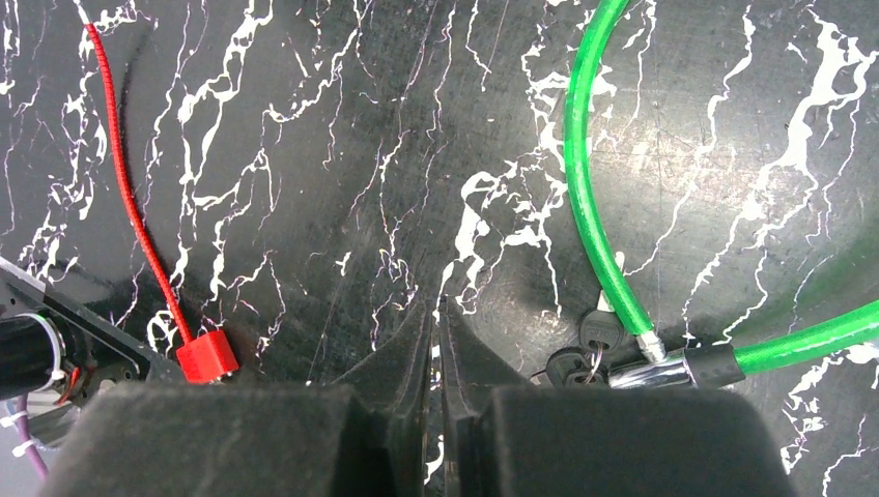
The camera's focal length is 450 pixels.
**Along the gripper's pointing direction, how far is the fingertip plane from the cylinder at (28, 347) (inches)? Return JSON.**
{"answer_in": 3.4}

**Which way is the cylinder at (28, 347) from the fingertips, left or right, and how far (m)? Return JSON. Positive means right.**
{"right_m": -0.312}

